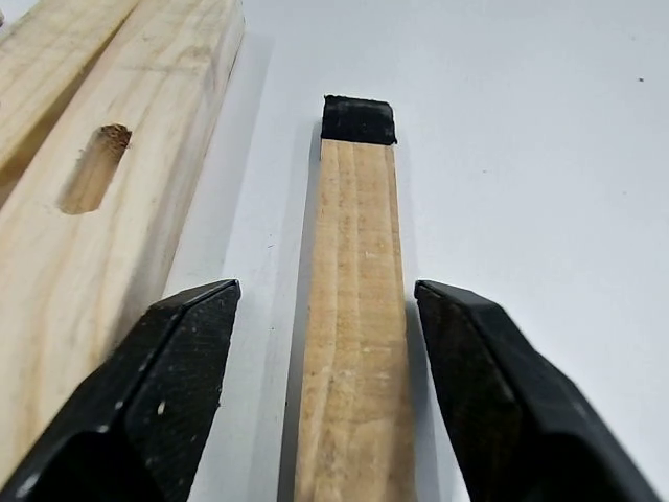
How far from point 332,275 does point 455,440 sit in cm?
5.2

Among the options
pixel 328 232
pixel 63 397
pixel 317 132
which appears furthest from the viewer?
pixel 317 132

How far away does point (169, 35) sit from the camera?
0.124 metres

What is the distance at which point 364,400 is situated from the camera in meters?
0.080

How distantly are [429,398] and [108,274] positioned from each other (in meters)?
0.096

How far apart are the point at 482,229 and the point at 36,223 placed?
0.143 m

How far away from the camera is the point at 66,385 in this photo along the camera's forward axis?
0.225ft

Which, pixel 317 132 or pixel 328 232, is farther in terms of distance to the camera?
pixel 317 132

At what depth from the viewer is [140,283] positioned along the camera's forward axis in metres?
0.086

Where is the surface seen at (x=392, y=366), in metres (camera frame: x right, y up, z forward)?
(0.016, -0.025, 0.084)

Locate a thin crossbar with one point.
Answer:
(355, 313)

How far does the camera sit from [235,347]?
100 millimetres

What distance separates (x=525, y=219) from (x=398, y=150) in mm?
58

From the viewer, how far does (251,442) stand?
0.089 metres

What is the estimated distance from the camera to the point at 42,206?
87 mm

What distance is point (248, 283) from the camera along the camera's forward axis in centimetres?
10.9

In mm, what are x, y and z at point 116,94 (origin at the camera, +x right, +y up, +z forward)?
(-73, 60, 109)
